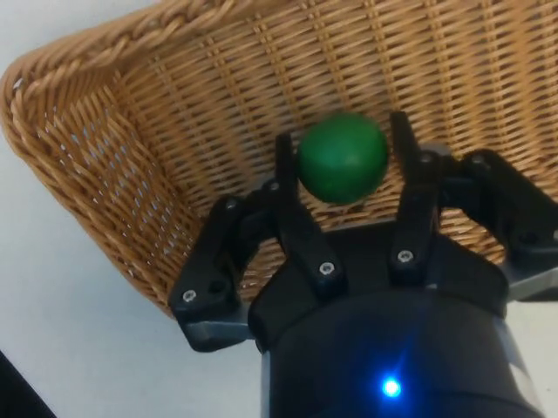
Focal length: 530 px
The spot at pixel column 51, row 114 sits 9 inches from the camera.
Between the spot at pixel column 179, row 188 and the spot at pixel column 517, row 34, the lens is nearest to the spot at pixel column 517, row 34.
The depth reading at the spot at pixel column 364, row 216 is 12 inches.
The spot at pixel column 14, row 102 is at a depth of 9 inches.
